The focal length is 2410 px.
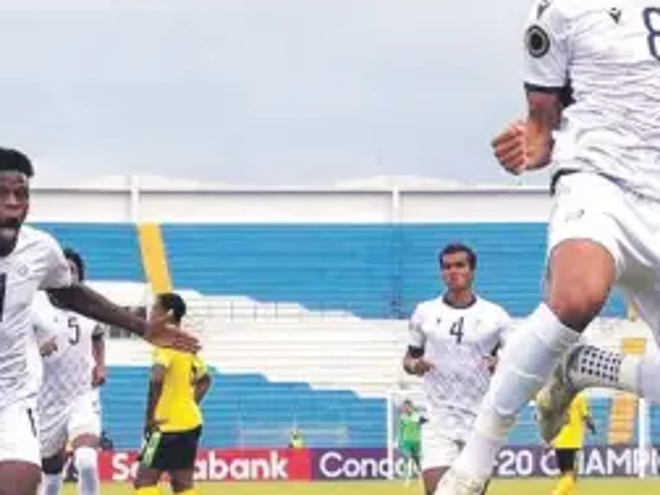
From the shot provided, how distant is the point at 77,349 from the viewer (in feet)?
73.7

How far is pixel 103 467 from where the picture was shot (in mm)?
58708

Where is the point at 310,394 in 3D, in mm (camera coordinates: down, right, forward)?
(4261, -566, 70254)

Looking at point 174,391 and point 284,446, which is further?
point 284,446

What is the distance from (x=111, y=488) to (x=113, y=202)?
27.0 m

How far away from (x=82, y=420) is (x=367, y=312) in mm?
51767

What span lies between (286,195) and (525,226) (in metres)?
8.09

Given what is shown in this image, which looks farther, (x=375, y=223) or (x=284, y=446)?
(x=375, y=223)

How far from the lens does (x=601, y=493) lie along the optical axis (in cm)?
4539

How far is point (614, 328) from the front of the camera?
69359mm

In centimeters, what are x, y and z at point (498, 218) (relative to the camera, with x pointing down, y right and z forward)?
(-93, 544, 7756)

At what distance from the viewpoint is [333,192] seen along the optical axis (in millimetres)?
79165

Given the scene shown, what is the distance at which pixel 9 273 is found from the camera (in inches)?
501

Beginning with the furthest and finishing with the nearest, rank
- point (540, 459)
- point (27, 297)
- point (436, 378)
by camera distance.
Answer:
point (540, 459) > point (436, 378) > point (27, 297)

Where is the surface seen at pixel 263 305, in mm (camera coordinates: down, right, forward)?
(1781, -2057, 74863)

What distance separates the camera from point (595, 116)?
9312 mm

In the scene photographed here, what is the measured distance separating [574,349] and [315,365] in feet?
203

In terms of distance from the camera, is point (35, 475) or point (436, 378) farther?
point (436, 378)

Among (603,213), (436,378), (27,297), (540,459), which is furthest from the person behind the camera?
(540,459)

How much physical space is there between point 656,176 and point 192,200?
230ft

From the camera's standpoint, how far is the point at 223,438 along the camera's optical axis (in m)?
66.6

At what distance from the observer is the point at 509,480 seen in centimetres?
5747

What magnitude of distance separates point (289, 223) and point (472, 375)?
5829 centimetres
